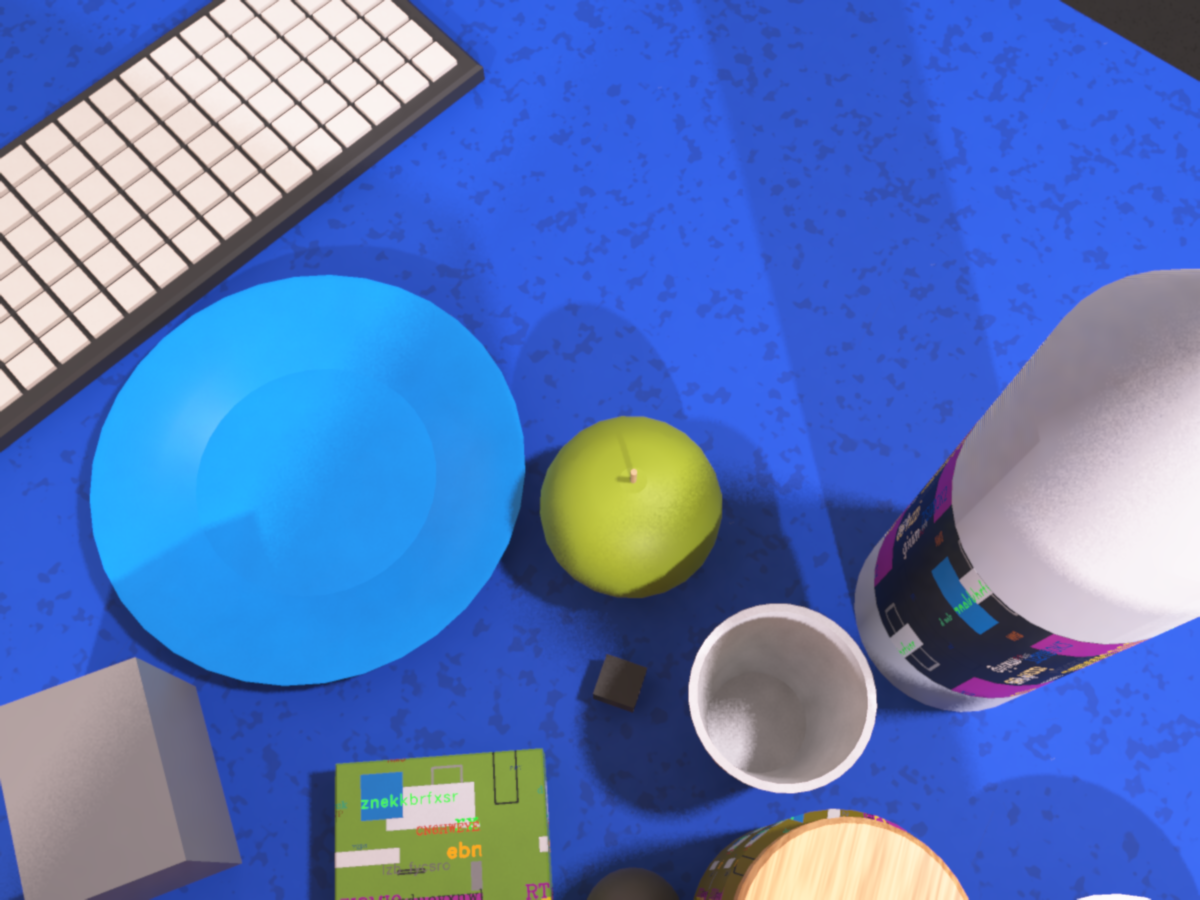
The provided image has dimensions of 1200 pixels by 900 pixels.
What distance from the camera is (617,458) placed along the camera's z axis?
1.567 feet

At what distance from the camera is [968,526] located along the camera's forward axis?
36.9 cm

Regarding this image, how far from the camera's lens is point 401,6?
24.53 inches

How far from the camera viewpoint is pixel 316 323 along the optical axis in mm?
562

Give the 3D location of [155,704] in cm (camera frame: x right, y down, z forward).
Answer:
(-16.9, 9.7, 45.3)

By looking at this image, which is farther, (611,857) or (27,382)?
(27,382)

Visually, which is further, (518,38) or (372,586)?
(518,38)

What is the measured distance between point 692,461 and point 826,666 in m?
0.10

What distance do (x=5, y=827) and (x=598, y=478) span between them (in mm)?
288

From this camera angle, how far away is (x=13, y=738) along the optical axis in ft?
1.44

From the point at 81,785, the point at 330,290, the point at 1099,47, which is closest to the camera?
the point at 81,785

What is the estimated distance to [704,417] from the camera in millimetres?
559

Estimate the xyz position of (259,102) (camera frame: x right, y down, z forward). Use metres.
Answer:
(-0.171, -0.175, 0.599)

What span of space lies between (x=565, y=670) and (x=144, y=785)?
0.17m

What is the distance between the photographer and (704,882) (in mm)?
460

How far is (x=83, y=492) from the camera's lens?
0.55 meters

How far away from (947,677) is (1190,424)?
212mm
